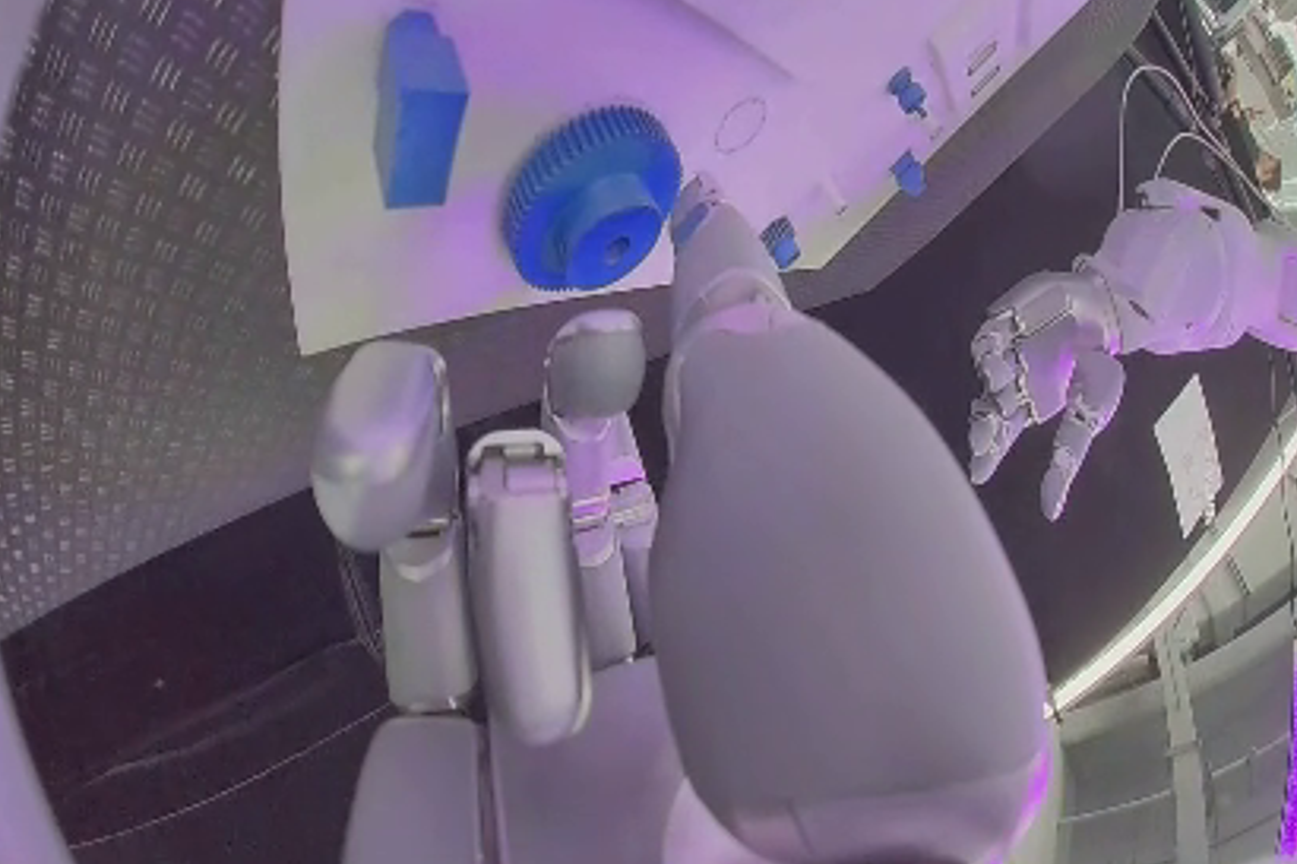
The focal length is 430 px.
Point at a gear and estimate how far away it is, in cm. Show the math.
Position in the image: (589, 200)
Edges: (519, 271), (662, 128)
Size in the image = sqrt((662 - 519)^2 + (271 - 128)^2) = 202 px
Actual size: about 5.6 cm
Depth = focal length * actual size / size in the image = 430 * 5.6 / 202 = 11.9 cm
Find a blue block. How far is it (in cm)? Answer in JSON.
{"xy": [419, 106], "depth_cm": 5.2}
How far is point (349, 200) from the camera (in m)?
0.077
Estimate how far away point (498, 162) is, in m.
0.101
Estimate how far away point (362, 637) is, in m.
0.467
